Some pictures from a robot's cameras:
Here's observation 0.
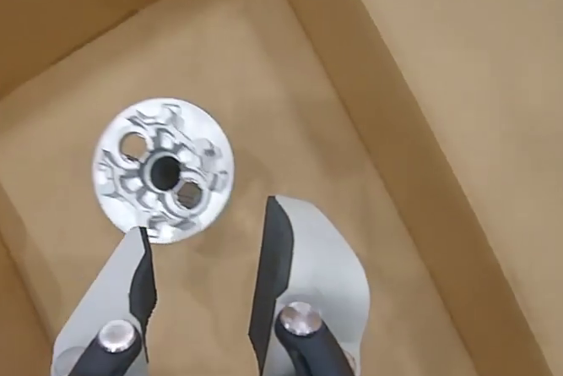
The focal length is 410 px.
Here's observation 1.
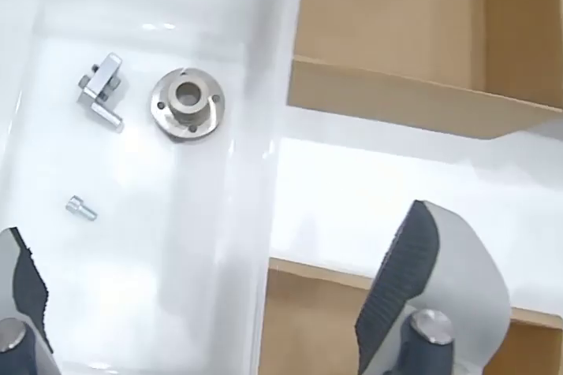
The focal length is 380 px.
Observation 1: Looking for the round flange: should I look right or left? left
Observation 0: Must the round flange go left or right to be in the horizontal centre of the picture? right
